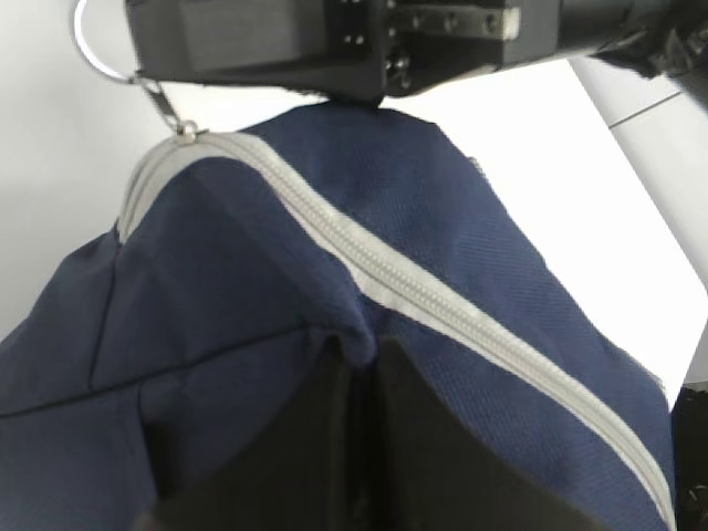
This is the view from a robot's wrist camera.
1. What is the distance between the camera and pixel column 698, row 250?
1. 111mm
2. 729mm
3. 389mm
4. 208mm
2. 729mm
2. Measure pixel column 305, row 427 to pixel column 407, row 360, straight line.
1. 69mm
2. 14mm
3. 31mm
4. 151mm
3. 31mm
3. Distance of pixel column 319, row 483 from the lens?
1. 114mm
2. 36mm
3. 64mm
3. 64mm
